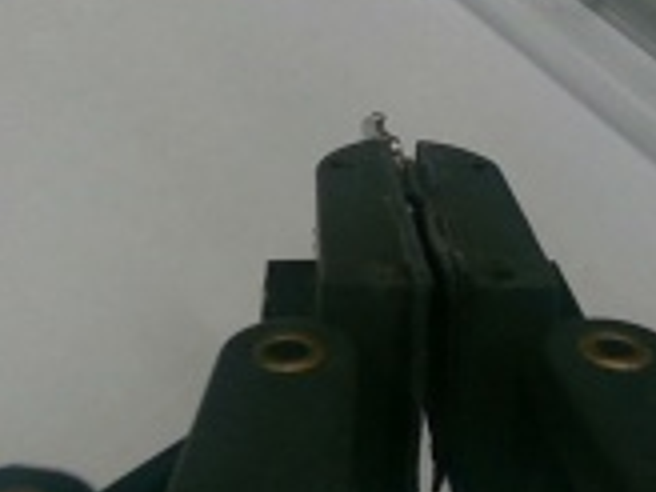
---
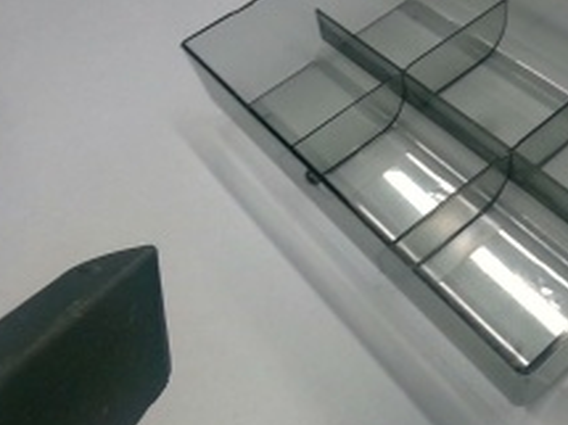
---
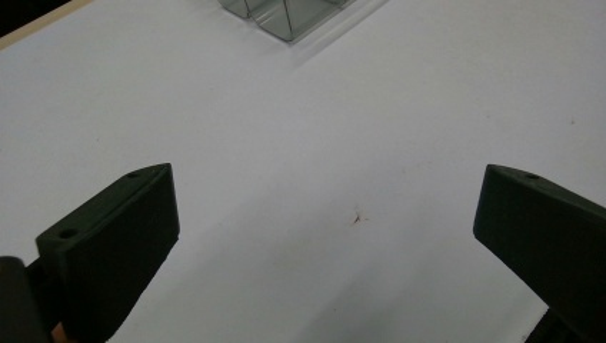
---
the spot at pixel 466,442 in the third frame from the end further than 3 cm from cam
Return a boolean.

true

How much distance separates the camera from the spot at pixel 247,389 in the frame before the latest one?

about 20 cm

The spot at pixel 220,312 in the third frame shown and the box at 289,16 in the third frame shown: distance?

about 23 cm

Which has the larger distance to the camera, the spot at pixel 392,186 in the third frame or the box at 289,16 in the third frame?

the box at 289,16 in the third frame

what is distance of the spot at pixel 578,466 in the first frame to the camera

about 7 cm

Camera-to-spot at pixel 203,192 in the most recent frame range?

about 19 cm

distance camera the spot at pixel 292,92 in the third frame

about 23 cm

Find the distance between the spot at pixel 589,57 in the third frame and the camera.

about 20 cm

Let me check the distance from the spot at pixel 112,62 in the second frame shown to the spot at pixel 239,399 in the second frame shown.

about 20 cm

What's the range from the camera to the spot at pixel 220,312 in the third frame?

about 15 cm

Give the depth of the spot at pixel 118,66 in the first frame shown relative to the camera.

about 21 cm

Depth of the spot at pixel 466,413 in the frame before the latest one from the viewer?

about 17 cm

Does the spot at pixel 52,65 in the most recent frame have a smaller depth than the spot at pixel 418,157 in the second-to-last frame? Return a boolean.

false

